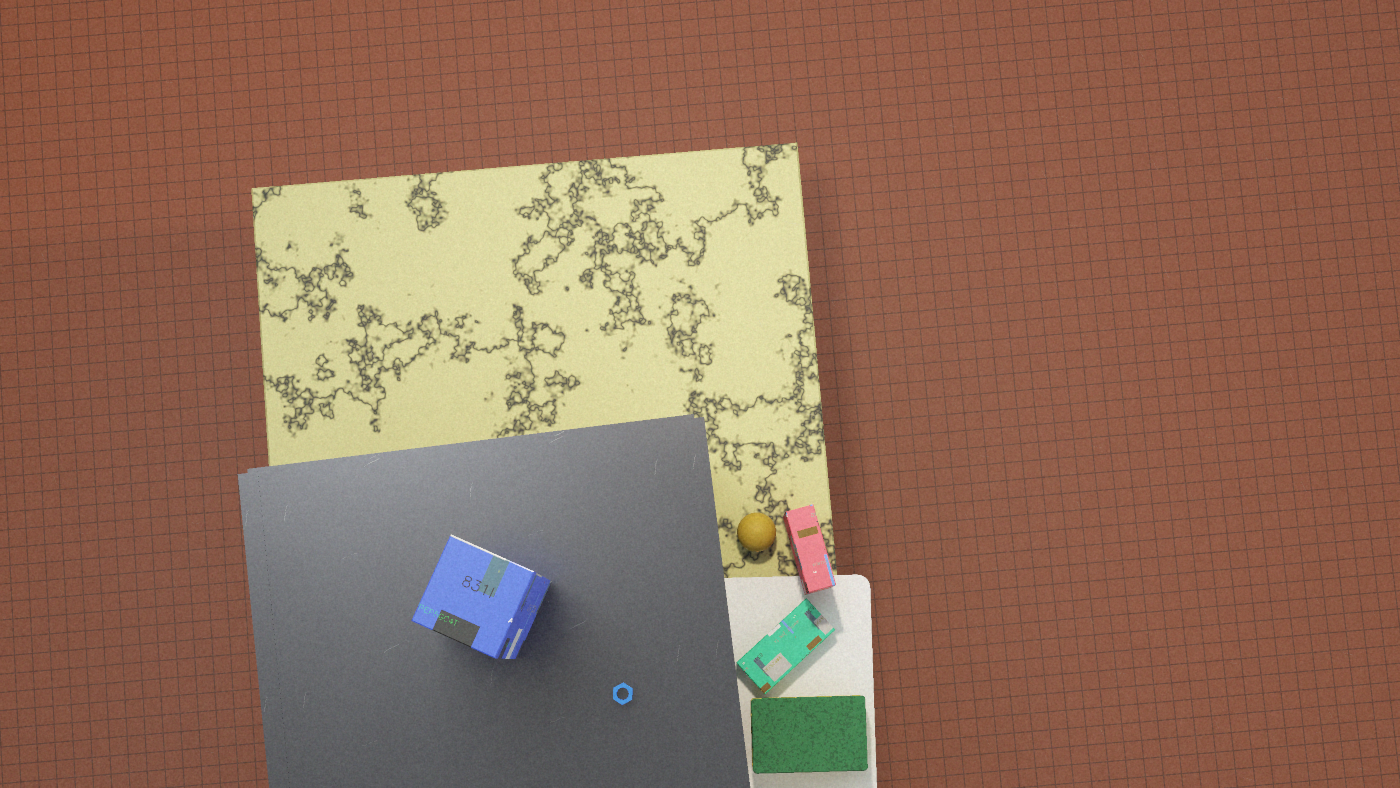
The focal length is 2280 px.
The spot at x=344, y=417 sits 7.7 feet from the camera.
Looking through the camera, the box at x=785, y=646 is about 7.5 feet away.
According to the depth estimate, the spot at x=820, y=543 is 7.4 feet from the camera.
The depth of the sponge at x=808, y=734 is 7.4 feet.
